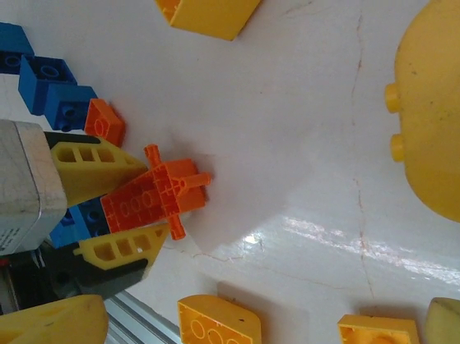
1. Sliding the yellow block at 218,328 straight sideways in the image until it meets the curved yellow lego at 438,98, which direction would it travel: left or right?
right
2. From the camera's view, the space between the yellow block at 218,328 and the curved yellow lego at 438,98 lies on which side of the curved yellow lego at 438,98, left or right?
left
